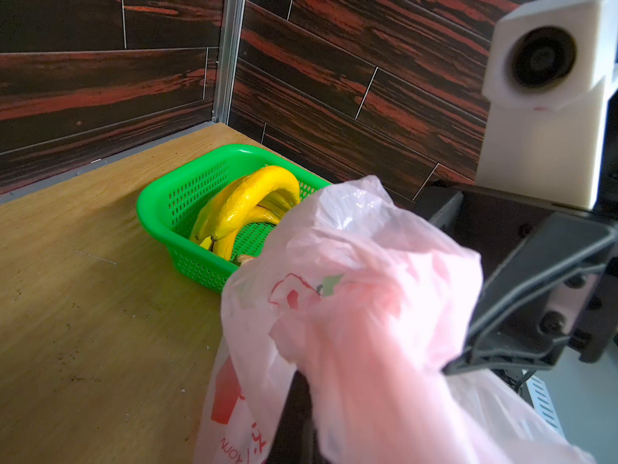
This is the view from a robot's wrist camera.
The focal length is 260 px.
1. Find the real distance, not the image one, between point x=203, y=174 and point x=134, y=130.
25.3cm.
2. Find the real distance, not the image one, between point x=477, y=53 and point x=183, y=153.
61.2cm.
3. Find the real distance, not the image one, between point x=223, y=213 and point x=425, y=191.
23.2cm.
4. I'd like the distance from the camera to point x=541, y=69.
9.9cm.
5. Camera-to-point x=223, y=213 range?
30.8cm.
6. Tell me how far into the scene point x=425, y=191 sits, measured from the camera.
14.7cm.
